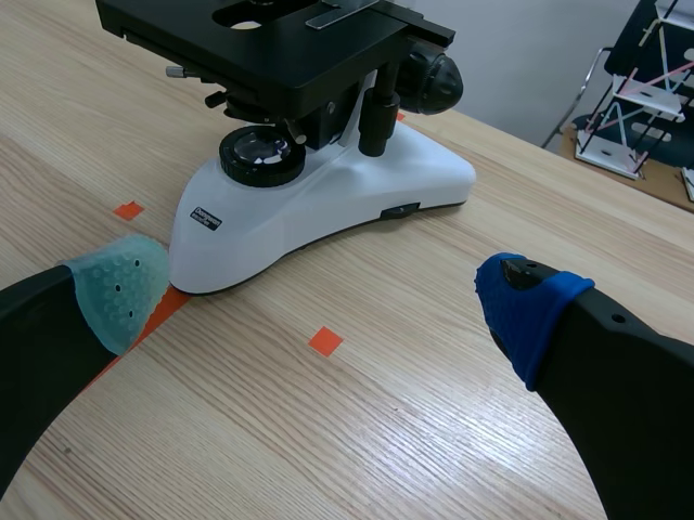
Give me the range from the camera to the spot at pixel (170, 205).
(A) 0.152 meters
(B) 0.389 meters
(C) 0.243 meters
(D) 0.622 meters
-> B
Which is the more faraway one, the spot at pixel (544, 290) or the spot at pixel (344, 363)?
(A) the spot at pixel (544, 290)
(B) the spot at pixel (344, 363)
-> B
What is the Euclidean distance between the spot at pixel (344, 363) and the spot at pixel (416, 233)?
(A) 0.157 meters
(B) 0.340 meters
(C) 0.034 meters
(D) 0.073 meters
-> A
What's the depth to the spot at pixel (416, 233)?
(A) 0.412 meters
(B) 0.239 meters
-> A
